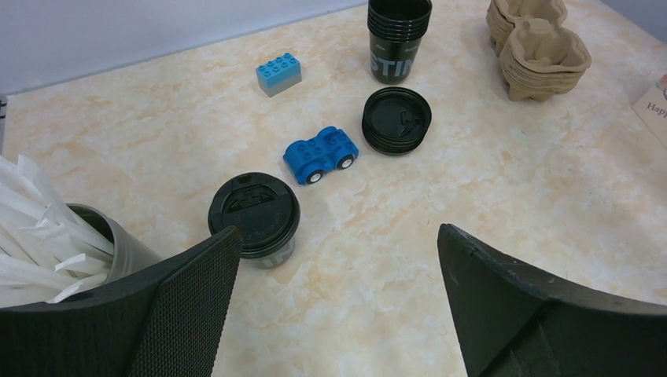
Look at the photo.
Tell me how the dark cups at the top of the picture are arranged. Stacked inside one another
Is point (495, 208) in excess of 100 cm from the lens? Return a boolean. false
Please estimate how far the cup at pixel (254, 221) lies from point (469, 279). ~24.6 cm
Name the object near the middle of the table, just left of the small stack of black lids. It is a blue toy car.
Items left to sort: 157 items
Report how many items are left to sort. There are 157 items left to sort.
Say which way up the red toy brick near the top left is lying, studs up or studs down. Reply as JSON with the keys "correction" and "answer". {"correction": "The toy brick is blue, not red.", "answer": "studs up"}
